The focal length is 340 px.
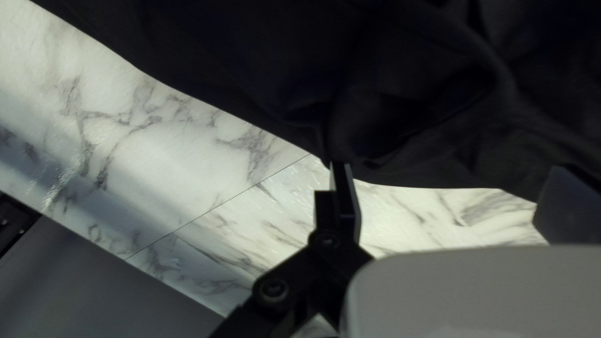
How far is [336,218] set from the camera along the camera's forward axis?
0.369 ft

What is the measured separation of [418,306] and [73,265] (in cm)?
56.1

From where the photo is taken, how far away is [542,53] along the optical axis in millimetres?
153

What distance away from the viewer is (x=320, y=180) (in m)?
0.291

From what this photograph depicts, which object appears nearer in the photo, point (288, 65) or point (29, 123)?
point (288, 65)

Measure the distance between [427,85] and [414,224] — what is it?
0.543 feet

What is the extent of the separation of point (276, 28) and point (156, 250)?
384mm

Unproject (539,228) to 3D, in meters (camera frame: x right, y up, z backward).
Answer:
(0.102, -0.022, -0.145)

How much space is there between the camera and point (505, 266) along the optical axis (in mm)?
73

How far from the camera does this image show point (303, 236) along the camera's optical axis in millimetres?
358

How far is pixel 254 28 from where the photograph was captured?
0.190 metres

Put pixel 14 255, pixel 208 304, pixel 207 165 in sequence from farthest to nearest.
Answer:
pixel 208 304 → pixel 14 255 → pixel 207 165

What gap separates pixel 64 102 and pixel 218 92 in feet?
0.525

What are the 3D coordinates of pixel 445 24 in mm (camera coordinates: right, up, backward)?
(62, 66, -147)

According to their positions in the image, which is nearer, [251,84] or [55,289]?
[251,84]

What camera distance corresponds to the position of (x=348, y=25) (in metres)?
0.179

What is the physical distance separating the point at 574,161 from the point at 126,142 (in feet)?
1.103

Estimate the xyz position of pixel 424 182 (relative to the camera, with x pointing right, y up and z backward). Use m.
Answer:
(0.084, -0.004, -0.230)

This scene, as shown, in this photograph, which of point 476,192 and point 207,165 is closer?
point 476,192

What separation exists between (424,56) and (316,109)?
75mm

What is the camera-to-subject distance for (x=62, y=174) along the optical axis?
15.01 inches

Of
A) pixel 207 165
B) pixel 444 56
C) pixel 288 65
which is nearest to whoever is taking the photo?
pixel 444 56

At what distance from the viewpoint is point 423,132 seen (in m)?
0.176
